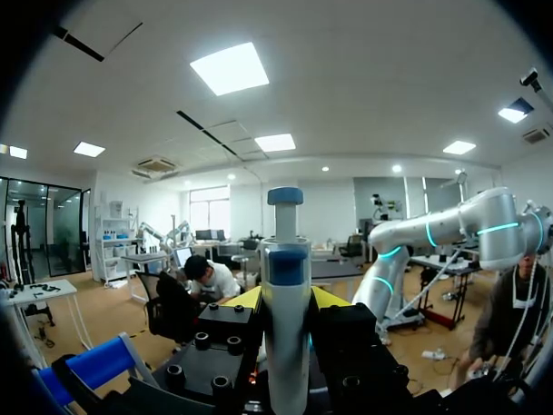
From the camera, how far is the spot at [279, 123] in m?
~2.55 m
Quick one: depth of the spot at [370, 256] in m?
~4.46 m
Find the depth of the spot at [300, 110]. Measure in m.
~2.20 m
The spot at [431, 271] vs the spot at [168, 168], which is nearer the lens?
The spot at [431, 271]
